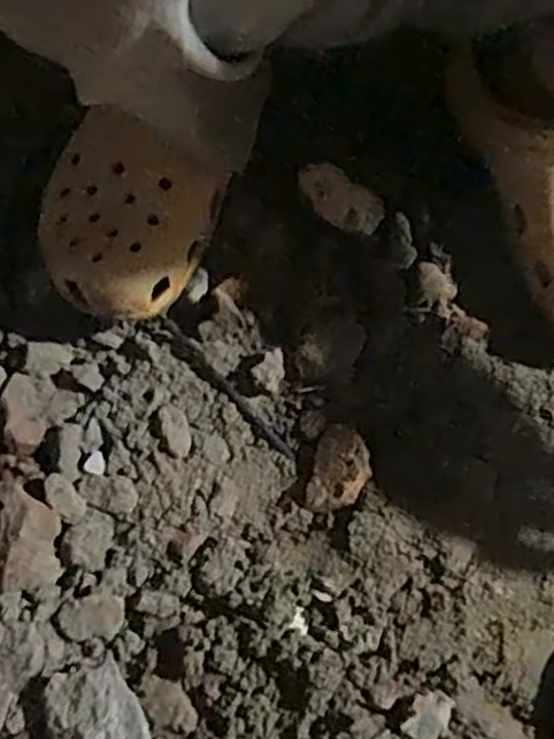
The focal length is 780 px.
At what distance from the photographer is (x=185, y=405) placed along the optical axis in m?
0.50

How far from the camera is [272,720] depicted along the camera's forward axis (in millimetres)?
422

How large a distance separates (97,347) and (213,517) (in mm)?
140

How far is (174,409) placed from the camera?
19.54 inches

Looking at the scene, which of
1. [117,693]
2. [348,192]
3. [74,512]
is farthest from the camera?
[348,192]

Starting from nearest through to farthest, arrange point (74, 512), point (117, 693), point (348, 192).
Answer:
1. point (117, 693)
2. point (74, 512)
3. point (348, 192)

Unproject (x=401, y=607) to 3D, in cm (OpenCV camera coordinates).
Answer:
(7.4, 14.2, 45.2)

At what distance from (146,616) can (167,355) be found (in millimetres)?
167

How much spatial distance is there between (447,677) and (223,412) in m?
0.21

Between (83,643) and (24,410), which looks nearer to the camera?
(83,643)

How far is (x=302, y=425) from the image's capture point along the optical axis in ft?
1.63

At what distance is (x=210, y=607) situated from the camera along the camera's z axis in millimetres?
448

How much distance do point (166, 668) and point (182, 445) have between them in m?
0.14

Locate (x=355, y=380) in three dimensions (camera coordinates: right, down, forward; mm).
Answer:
(50, 9, 504)

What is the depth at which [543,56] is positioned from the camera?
0.49m

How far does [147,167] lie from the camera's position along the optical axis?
50.2 centimetres

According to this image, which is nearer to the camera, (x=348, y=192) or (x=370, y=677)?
(x=370, y=677)

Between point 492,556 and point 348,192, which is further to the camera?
point 348,192

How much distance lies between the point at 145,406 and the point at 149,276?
8.0cm

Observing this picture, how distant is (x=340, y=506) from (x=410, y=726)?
132 mm

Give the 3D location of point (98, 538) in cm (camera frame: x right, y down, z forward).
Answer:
(-11.0, 10.5, 46.8)

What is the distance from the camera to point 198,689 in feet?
1.41

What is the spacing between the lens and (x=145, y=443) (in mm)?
487
